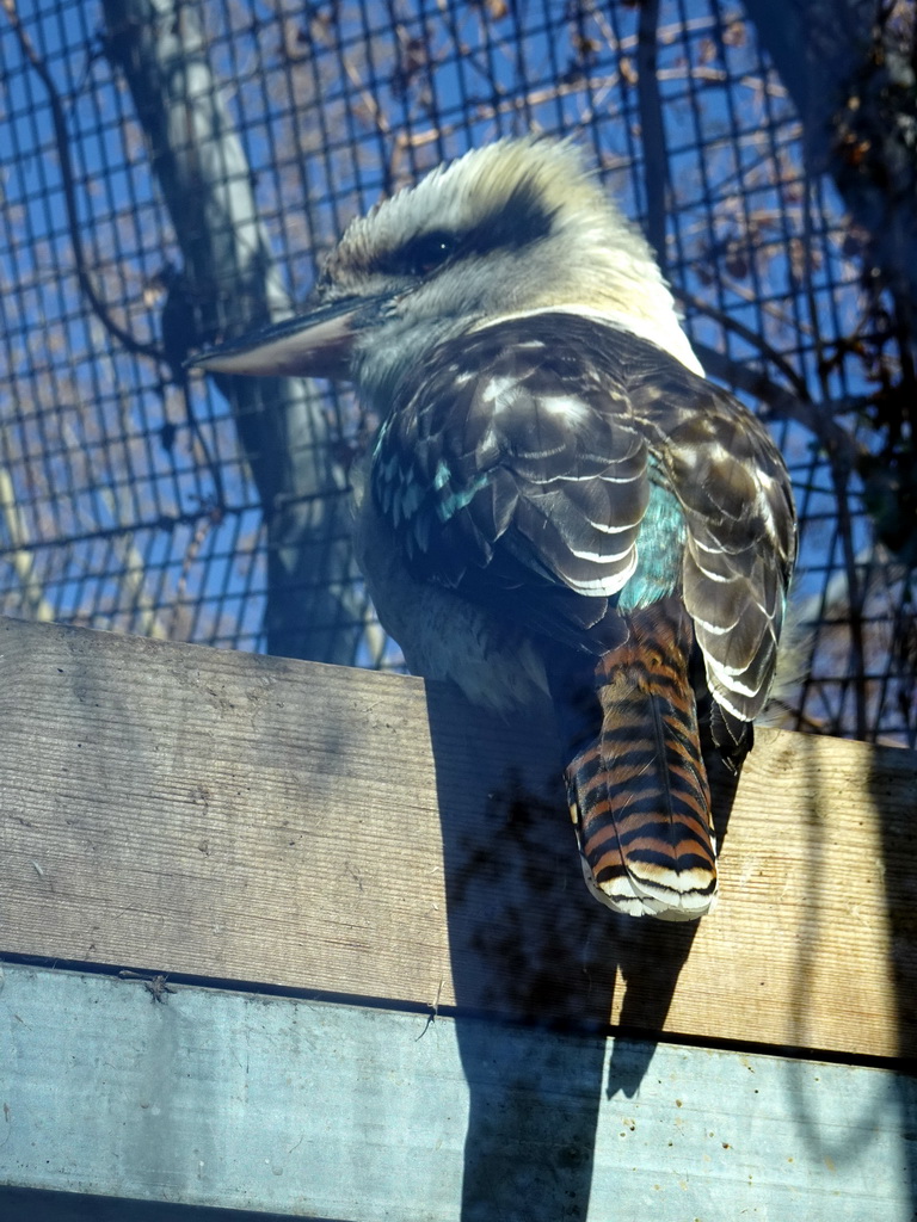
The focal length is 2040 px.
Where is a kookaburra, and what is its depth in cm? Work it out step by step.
Pixel: (558, 493)
Edge pixels: (429, 174), (711, 902)
Span in pixels = √((711 − 429)² + (902 − 174)²) = 781 px
Actual span ≈ 33.0 cm
Distance from the camera = focal length × actual span / span in pixels = 2040 × 33.0 / 781 = 86.2 cm
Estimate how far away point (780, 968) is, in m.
0.82
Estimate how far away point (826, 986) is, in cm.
82.1
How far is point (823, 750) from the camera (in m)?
0.85
